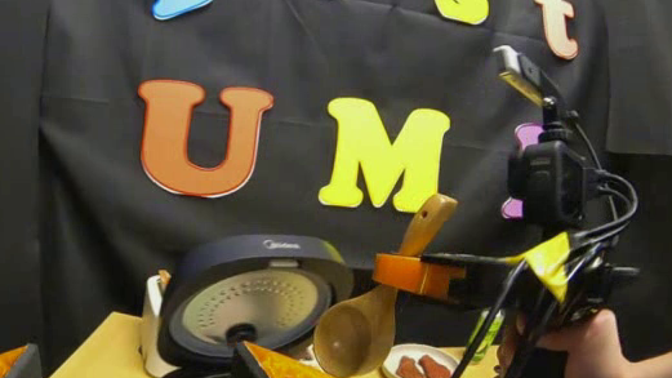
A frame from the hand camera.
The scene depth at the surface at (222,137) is 0.909 m.
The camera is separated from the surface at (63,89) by 0.760 m.
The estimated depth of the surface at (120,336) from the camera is 0.683 m.
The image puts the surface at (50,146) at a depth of 0.767 m.
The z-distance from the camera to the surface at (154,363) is 0.599 m.
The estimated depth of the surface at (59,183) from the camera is 0.799 m.
